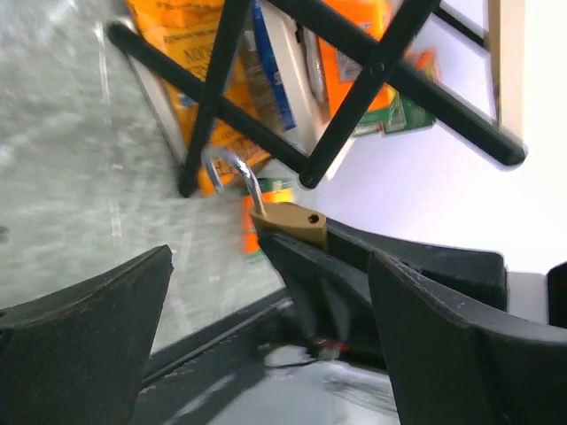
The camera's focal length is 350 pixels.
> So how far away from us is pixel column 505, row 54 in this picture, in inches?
11.5
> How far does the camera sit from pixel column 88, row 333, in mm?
87
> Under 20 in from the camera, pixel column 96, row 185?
Yep.
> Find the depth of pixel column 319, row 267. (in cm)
16.7
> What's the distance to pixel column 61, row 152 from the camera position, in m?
0.376
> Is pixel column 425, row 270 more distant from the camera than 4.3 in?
Yep.
